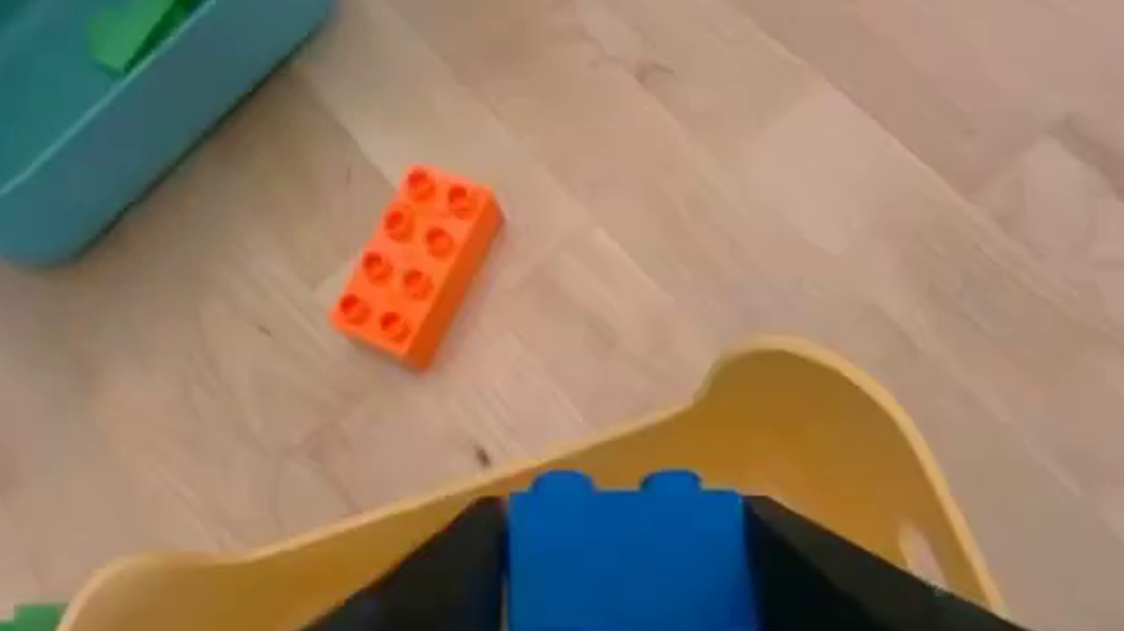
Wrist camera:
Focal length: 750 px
If a cord tied at the lens exactly reached the small orange studded plastic brick at (425,248), would it be too short for the blue block at (629,565)? No
Would the blue block at (629,565) need a longer hook than the small orange studded plastic brick at (425,248) to pull it in to the camera? No
Moving a pointer leftward across the image, is the small orange studded plastic brick at (425,248) reached after the blue block at (629,565)? Yes
One person says the blue block at (629,565) is left of the small orange studded plastic brick at (425,248) in the camera view; another says right. Which word did the correct person use: right or left? Right
